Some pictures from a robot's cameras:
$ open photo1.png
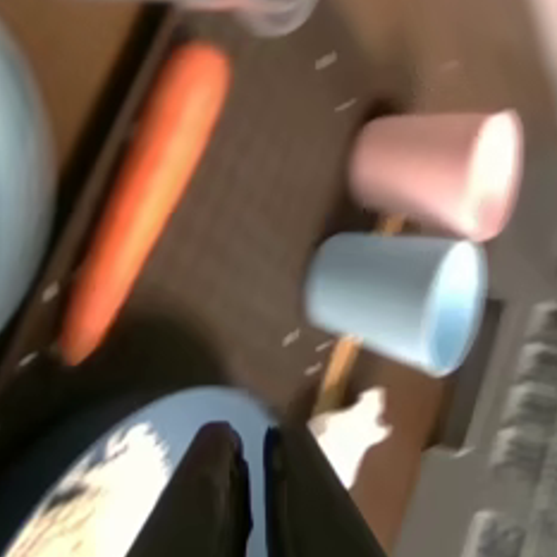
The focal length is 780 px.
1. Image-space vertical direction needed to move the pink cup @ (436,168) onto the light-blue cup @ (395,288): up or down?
Down
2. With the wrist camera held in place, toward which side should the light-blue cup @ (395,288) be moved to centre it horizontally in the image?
Left
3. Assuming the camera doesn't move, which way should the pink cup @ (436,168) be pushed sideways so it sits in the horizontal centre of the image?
Left
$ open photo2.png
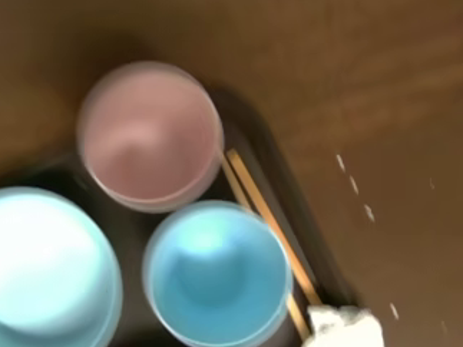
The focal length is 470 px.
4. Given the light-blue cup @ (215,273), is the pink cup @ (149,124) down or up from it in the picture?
Up
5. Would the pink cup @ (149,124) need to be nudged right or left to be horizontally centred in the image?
Right
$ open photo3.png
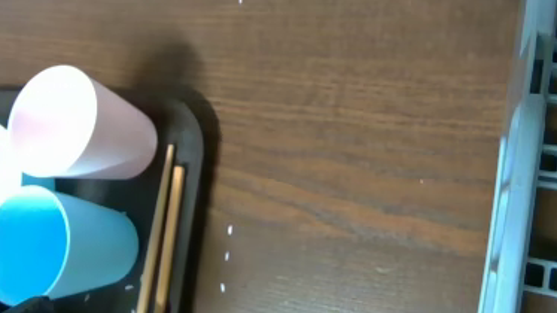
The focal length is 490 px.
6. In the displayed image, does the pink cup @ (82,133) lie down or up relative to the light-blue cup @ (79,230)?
Up
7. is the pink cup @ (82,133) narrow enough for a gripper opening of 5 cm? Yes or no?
No
